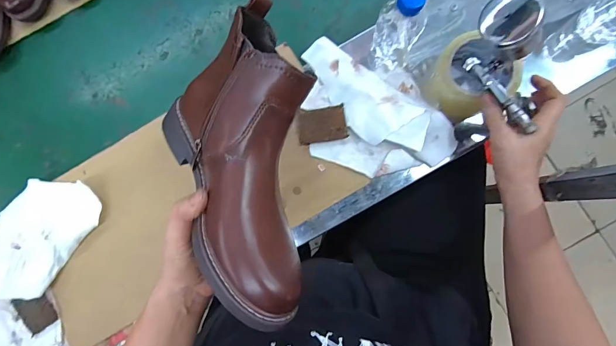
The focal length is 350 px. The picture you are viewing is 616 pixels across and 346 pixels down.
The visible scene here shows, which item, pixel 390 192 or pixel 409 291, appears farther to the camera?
pixel 390 192

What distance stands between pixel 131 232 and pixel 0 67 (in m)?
0.374

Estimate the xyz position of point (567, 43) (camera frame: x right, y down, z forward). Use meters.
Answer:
(0.398, -0.199, 0.539)

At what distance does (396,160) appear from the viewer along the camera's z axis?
1.614ft

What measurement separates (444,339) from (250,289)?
0.219 m

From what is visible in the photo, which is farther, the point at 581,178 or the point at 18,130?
the point at 18,130

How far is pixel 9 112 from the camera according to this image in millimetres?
570

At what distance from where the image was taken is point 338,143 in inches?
20.11

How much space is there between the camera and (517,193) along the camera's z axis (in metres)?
0.415

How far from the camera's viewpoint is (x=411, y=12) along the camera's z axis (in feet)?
1.345

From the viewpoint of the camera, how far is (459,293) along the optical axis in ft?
1.418

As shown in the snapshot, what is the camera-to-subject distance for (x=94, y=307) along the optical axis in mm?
520

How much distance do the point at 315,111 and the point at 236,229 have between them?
0.883 feet

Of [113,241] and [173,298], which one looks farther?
[113,241]

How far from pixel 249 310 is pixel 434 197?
1.096ft

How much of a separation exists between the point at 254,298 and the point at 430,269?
25.9cm

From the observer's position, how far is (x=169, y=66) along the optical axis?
22.76 inches

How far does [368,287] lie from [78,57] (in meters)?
0.587

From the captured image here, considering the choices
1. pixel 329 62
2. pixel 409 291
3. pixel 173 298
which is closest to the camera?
pixel 173 298

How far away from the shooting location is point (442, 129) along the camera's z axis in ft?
1.614

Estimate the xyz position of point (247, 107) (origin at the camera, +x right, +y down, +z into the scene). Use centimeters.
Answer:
(-5.2, -5.6, 29.5)

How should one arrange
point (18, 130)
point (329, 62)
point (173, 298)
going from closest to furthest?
point (173, 298) < point (329, 62) < point (18, 130)

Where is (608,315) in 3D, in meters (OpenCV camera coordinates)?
(1.067, 0.504, 1.282)
